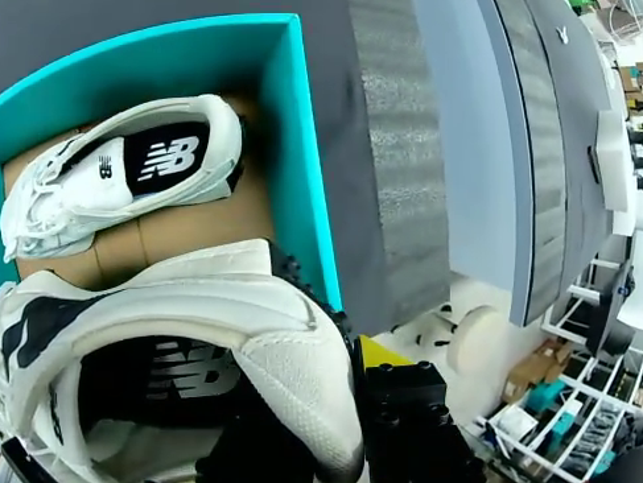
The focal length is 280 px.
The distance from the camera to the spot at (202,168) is 17 centimetres.
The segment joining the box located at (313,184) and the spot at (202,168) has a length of 8 centimetres.
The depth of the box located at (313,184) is 16 centimetres.
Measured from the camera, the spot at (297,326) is 8 centimetres away.
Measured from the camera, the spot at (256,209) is 28 centimetres away.
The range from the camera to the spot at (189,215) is 26 centimetres.
